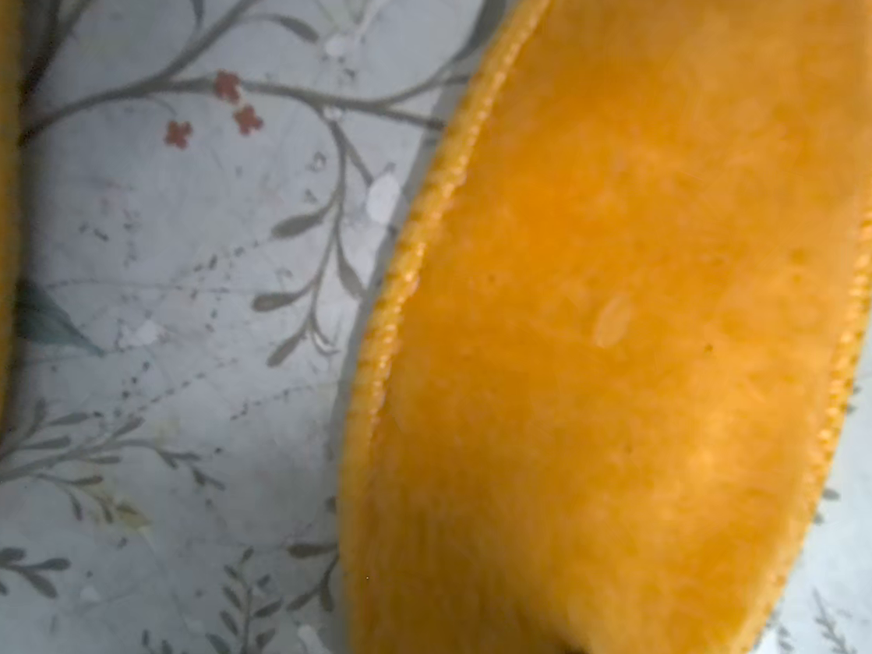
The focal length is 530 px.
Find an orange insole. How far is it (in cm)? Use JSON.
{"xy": [628, 325], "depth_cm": 8.0}
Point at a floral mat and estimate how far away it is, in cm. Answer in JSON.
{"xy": [182, 284], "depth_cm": 8.2}
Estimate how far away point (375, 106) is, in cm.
7.7
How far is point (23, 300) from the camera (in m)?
0.082
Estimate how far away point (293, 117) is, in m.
0.077
